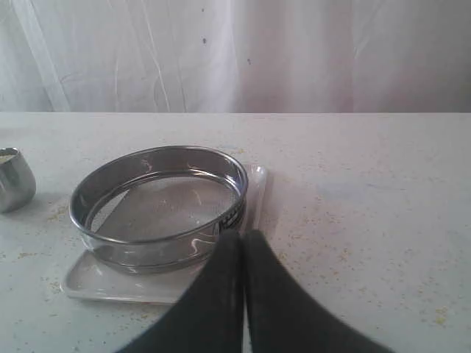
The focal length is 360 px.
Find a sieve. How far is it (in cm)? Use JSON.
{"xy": [151, 212], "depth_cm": 47.4}
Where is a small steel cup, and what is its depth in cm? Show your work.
Location: (17, 178)
Endpoints: (18, 150), (18, 208)
Size in the image = 208 - 150 = 58 px
Physical size ≈ 8.3 cm
Distance from the camera = focal length · physical size / size in the image = 360 · 8.3 / 58 = 51.5 cm
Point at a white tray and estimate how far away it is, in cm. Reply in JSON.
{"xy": [90, 279], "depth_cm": 37.7}
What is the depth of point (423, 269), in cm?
34.4
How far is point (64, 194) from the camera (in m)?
0.550
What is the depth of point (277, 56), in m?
0.769
